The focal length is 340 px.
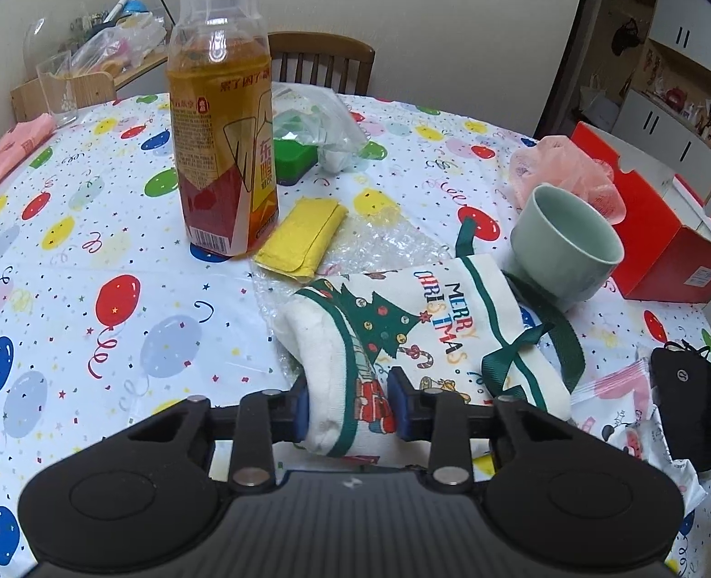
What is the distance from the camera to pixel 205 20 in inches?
4.96

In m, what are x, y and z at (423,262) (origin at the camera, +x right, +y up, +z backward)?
(0.051, 0.020, -0.252)

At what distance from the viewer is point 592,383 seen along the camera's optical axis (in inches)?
7.57

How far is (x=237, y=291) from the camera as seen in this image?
0.732 ft

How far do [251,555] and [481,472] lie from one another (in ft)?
0.530

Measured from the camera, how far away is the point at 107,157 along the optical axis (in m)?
0.329

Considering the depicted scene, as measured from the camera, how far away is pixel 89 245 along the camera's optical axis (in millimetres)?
232

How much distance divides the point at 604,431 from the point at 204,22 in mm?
329

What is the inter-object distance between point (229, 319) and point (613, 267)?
26.6 cm

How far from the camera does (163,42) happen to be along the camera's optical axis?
73.6 centimetres

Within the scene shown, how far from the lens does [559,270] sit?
0.207 meters

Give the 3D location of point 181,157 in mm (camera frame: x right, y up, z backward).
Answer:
(-108, 83, -182)

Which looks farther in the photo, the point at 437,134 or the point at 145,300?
the point at 437,134

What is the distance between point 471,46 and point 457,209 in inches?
40.66

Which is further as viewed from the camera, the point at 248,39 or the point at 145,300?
the point at 145,300

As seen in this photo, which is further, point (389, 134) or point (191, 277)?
point (389, 134)

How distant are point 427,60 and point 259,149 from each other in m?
1.113

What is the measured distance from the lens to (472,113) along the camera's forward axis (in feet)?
3.752

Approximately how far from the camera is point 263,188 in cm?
22.1

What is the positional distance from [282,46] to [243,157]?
40.73 inches

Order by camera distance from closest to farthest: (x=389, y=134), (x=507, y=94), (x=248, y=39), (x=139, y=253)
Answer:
(x=248, y=39), (x=139, y=253), (x=389, y=134), (x=507, y=94)

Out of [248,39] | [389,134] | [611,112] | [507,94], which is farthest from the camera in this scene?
[611,112]

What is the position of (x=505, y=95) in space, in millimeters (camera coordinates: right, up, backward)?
(580, 749, -1069)
